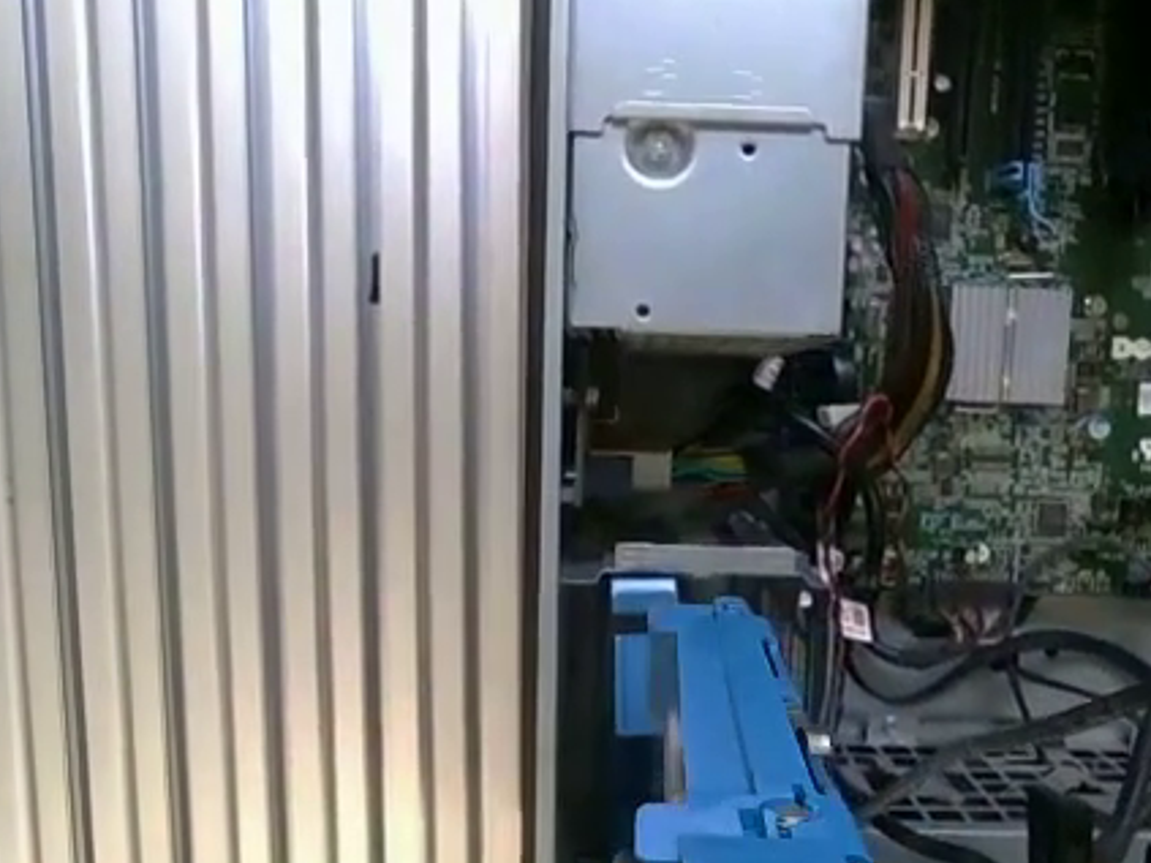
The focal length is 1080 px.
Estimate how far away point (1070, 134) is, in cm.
38.8
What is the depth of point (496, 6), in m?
0.391
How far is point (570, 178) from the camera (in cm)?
24.7
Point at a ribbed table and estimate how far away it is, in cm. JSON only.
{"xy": [170, 442], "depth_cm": 41.2}
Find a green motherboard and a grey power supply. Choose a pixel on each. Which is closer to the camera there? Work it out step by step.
Green motherboard: at (1146, 303), depth: about 39.9 cm
Grey power supply: at (706, 170), depth: about 24.6 cm
Comparison: 24.6 < 39.9
Answer: grey power supply
